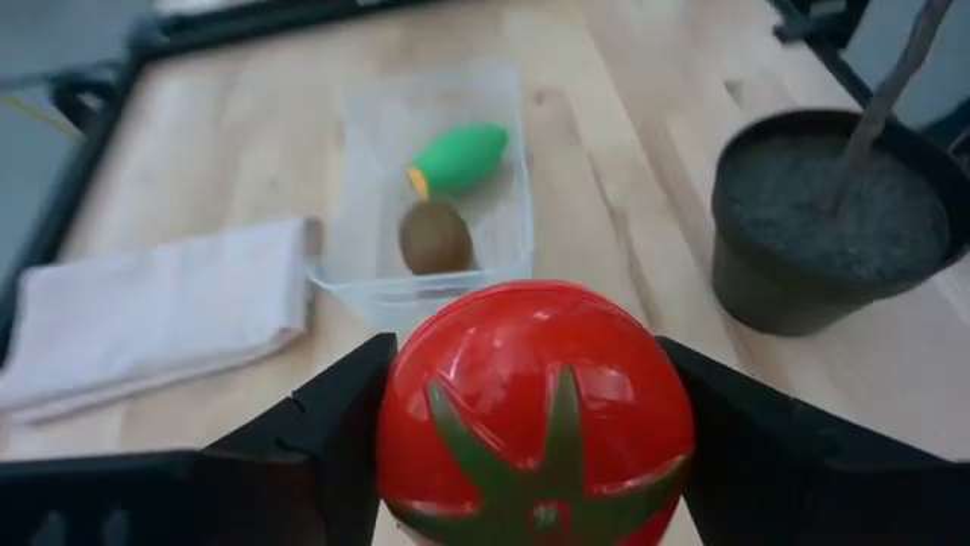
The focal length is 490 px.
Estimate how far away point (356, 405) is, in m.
0.07
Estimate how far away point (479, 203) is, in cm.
40.7
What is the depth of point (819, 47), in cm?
45.5
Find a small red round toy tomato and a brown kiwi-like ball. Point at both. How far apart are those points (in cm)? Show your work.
Small red round toy tomato: pixel (537, 425), depth ≈ 6.7 cm
Brown kiwi-like ball: pixel (432, 234), depth ≈ 33.9 cm
Difference in the image plane ≈ 6.8 cm
Depth difference = 33.9 - 6.7 = 27.2 cm
Distance = √(difference in the image plane² + depth difference²) = √(6.8² + 27.2²) = 28.0 cm
